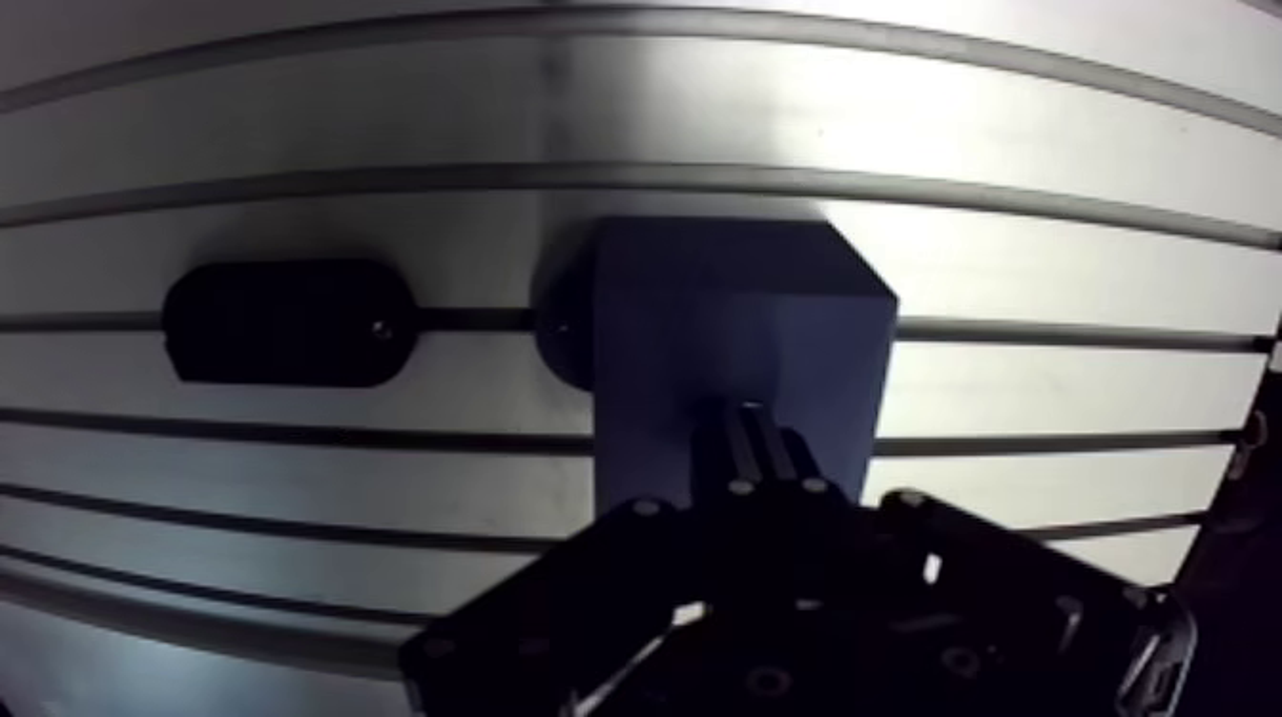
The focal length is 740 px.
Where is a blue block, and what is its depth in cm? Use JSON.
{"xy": [744, 307], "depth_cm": 17.1}
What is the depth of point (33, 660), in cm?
35.0
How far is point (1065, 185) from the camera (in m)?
0.218
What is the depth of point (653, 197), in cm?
22.9
